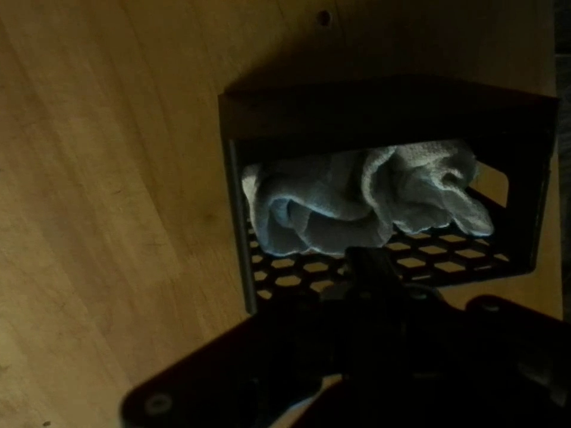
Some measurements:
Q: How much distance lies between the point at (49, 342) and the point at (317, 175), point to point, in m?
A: It comes to 0.255 m.
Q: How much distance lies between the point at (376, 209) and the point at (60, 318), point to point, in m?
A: It comes to 0.249 m.
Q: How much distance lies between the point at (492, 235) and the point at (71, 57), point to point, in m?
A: It comes to 0.260 m.
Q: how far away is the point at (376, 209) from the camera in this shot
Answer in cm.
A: Somewhere near 22.5 cm.
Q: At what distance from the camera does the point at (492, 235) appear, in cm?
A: 22.8 cm, roughly.
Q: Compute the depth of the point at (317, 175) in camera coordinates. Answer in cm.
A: Looks like 21.3 cm.
